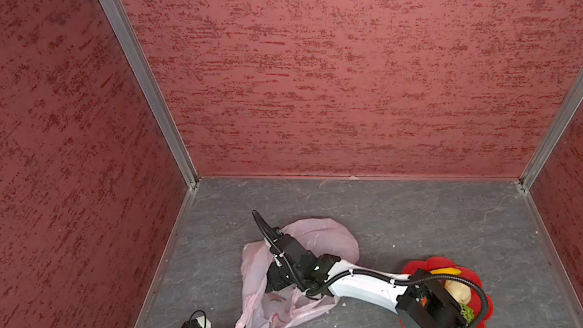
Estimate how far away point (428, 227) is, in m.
1.114
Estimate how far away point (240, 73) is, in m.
0.964
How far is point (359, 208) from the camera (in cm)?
115.7
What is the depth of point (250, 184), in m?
1.225
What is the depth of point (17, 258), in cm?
60.4
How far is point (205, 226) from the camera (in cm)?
110.7
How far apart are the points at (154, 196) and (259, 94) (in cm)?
43.4
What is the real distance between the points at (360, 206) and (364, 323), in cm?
39.7
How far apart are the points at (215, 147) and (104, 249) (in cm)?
48.2
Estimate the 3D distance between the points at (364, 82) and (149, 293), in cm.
85.9
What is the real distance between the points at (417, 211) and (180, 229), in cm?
77.5
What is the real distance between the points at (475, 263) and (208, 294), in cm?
76.4
